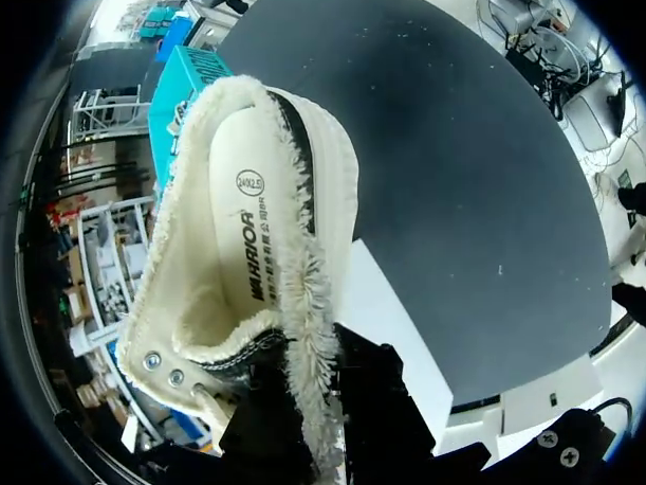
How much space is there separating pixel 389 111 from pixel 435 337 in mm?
367

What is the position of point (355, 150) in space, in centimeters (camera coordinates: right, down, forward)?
(5.2, -14.5, 33.1)

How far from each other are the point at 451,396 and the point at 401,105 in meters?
0.52

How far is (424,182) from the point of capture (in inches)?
11.21

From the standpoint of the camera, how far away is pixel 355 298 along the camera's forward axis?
27.0 centimetres

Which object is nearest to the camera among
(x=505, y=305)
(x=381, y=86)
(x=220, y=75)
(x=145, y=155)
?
(x=505, y=305)

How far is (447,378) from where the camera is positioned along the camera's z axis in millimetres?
311

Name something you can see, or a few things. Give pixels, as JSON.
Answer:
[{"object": "shoe", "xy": [243, 272]}, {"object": "insole", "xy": [243, 240]}]

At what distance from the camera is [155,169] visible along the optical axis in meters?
0.47

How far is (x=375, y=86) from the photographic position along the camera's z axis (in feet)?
0.93

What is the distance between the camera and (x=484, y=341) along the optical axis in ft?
0.88

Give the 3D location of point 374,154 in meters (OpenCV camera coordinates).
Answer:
(0.078, -0.134, 0.315)

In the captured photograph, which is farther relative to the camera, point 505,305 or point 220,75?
point 220,75

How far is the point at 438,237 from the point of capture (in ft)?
0.95

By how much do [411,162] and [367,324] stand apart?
0.23 metres

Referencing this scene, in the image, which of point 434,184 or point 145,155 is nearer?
point 434,184

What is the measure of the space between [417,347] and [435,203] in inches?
8.80

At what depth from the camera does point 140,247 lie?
5.167 ft
